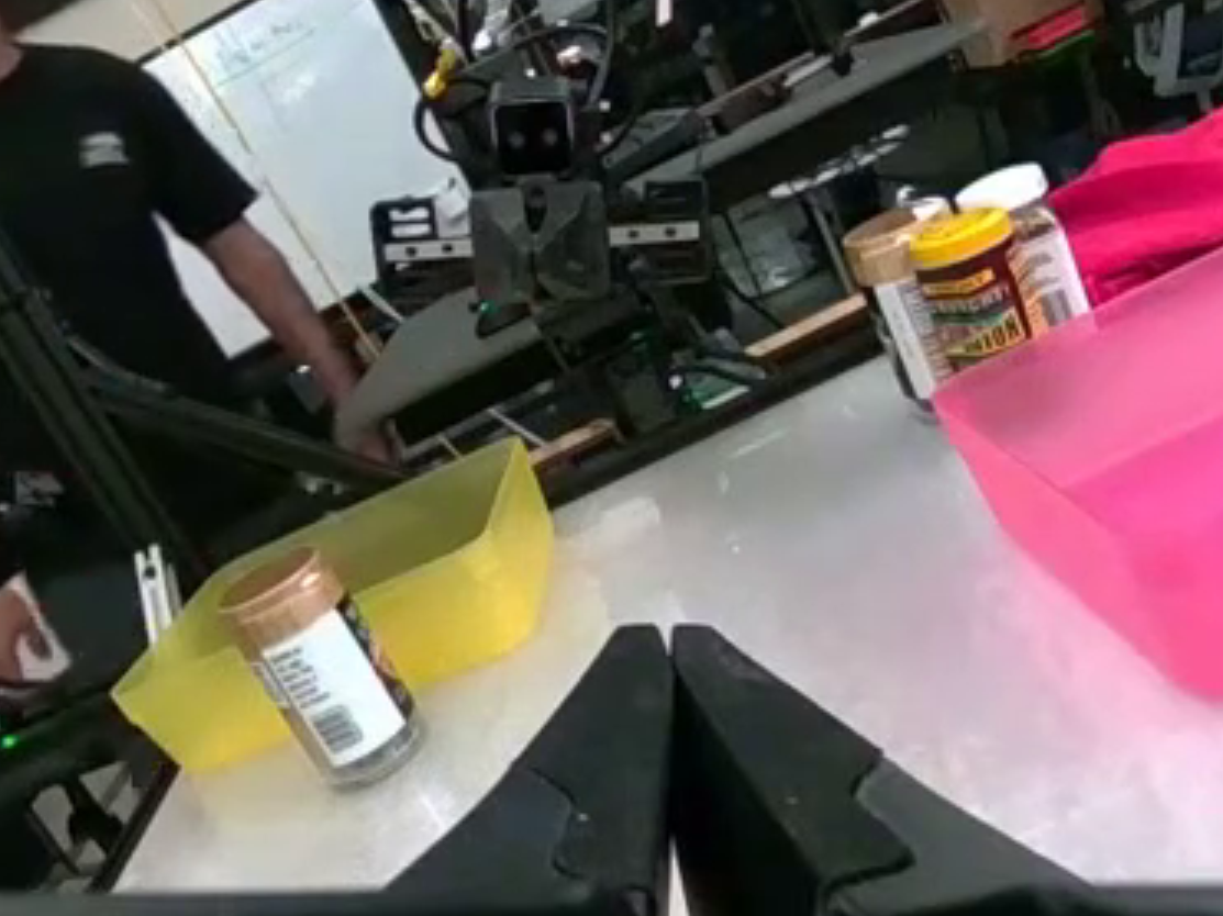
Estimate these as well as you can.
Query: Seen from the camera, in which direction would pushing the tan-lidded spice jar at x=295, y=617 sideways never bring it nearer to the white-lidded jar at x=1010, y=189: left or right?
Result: left
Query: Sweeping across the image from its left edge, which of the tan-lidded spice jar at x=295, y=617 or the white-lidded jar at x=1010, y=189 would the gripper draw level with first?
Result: the tan-lidded spice jar
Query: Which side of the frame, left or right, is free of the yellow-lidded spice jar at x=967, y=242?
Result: left
